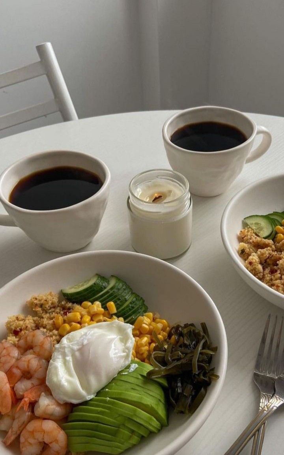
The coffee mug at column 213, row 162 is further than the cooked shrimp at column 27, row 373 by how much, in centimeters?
Approx. 14.0 cm

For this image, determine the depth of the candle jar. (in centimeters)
Approx. 62.0 cm

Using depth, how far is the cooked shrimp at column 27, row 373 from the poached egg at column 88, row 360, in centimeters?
Approx. 5.3 cm

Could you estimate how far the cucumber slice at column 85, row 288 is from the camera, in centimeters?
Approx. 60.0 cm

